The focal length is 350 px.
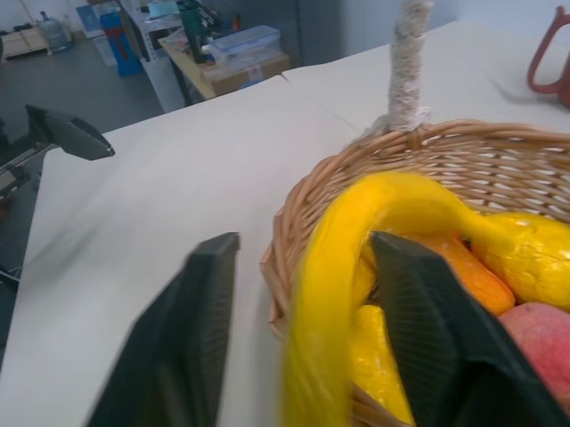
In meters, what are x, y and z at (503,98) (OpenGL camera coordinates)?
(0.270, 0.139, -0.422)

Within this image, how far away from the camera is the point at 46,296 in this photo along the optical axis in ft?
0.966

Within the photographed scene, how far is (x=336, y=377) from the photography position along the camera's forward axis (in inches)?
3.66

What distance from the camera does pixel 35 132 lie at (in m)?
0.235

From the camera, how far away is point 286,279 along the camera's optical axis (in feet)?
0.472

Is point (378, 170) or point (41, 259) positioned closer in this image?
point (378, 170)

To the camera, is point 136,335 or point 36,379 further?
point 36,379

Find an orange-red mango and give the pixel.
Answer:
[458, 267]

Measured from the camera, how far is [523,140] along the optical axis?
0.208 meters

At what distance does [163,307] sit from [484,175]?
0.756 feet

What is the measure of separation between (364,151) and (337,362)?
0.138 meters

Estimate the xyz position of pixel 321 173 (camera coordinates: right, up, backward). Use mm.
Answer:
(22, 21, -189)

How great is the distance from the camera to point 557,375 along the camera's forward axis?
5.92 inches

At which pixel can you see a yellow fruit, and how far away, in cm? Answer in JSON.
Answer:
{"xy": [533, 258], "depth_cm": 18.4}

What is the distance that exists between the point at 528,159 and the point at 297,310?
192 mm

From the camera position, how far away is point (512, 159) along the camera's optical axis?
0.717 ft

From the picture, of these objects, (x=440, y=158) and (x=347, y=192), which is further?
(x=440, y=158)

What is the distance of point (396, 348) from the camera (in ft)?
0.271
